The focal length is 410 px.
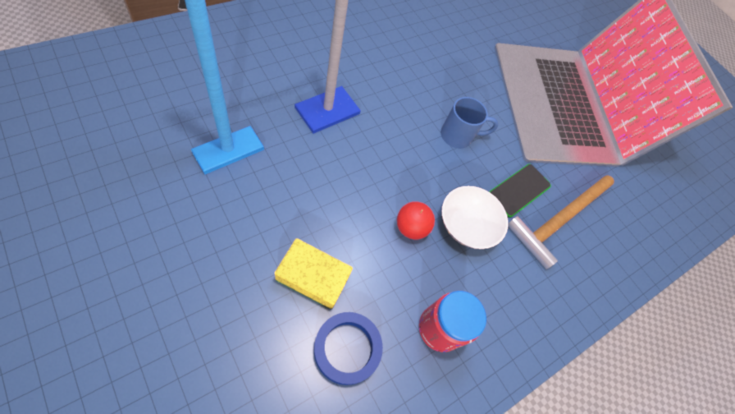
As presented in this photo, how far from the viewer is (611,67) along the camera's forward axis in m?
0.99

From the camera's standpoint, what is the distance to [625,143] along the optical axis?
3.062 feet

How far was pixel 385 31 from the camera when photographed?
101.7 centimetres

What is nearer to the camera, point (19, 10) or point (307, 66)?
point (307, 66)

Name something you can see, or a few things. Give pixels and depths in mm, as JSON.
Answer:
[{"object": "laptop", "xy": [611, 90], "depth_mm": 985}, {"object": "phone", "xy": [520, 189], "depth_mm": 860}, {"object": "hammer", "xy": [556, 223], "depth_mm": 816}, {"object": "sponge", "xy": [313, 273], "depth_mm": 672}]

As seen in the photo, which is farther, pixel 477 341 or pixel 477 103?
pixel 477 103

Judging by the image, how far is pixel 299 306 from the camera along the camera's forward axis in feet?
2.24

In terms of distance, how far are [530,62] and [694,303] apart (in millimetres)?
1339

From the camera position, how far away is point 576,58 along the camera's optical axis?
107.6 cm

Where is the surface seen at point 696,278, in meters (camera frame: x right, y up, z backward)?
(1.372, -0.300, -1.722)

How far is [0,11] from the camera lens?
1.73 meters

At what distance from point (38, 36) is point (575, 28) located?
2030mm

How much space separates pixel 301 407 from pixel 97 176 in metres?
0.53

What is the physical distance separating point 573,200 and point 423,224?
1.242 feet

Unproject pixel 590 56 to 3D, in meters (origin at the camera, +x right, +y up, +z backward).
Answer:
(0.569, 0.385, -1.054)

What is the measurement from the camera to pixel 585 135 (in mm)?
954

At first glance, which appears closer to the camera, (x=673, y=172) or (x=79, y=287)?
(x=79, y=287)

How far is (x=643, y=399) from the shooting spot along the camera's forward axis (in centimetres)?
145.4
